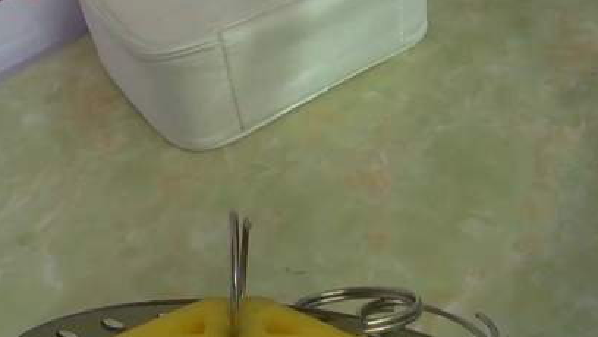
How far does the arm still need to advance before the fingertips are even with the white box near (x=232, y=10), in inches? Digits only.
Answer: 12.4
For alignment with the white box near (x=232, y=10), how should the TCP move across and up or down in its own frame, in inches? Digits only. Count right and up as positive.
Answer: [-0.2, -2.4]
